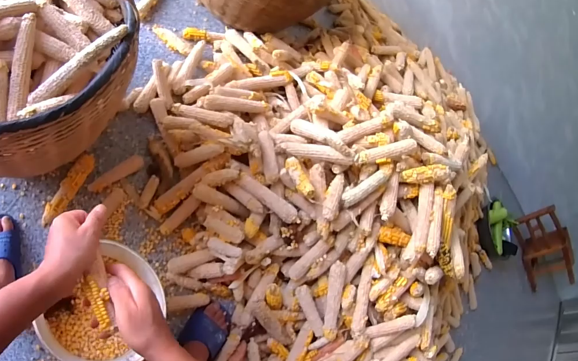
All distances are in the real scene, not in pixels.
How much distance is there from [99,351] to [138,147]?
0.552 meters

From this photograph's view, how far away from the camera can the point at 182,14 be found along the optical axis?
1.154 metres

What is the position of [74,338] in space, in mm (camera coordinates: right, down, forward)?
(-412, 317, 562)

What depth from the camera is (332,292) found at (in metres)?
0.890

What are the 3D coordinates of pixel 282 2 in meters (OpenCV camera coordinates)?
(0.007, -0.555, 1.023)

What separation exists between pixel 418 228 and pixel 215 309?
22.27 inches

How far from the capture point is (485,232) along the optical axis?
5.856 ft

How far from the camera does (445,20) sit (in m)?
1.701

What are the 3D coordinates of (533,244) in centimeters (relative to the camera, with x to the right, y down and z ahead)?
(199.8, 43.6, 232.5)

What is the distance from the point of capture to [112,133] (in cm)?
88.6

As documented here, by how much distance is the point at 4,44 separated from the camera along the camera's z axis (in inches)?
17.73

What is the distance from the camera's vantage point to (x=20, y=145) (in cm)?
43.4

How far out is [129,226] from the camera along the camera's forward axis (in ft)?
2.737

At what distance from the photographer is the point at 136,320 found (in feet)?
1.162
